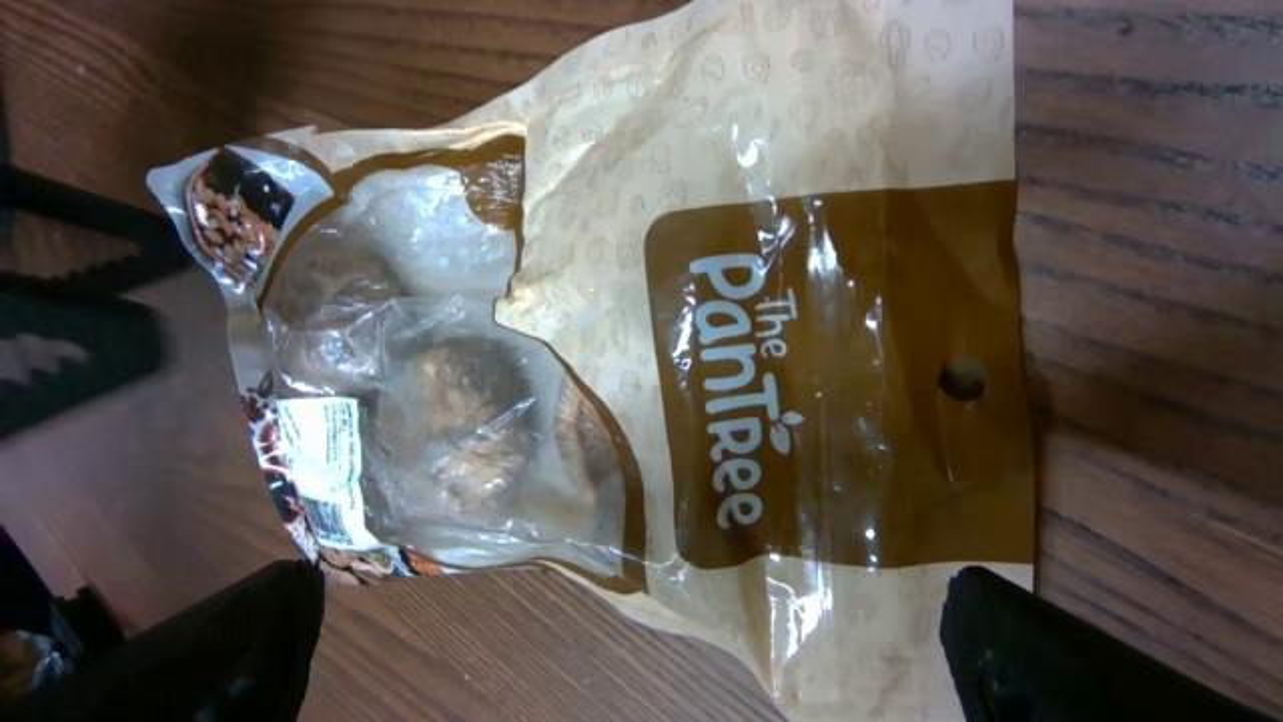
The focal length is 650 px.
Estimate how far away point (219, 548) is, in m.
0.315
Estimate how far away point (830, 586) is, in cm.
12.8
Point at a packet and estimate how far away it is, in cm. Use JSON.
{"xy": [626, 307], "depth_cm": 13.2}
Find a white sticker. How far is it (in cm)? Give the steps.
Pixel: (317, 420)
Edge pixels: (316, 401), (339, 545)
Size in pixels = sqrt((339 - 316)**2 + (545 - 401)**2) = 146 px
Real size ~ 4.4 cm
Depth = focal length * real size / size in pixels = 650 * 4.4 / 146 = 19.6 cm
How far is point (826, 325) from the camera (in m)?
0.118
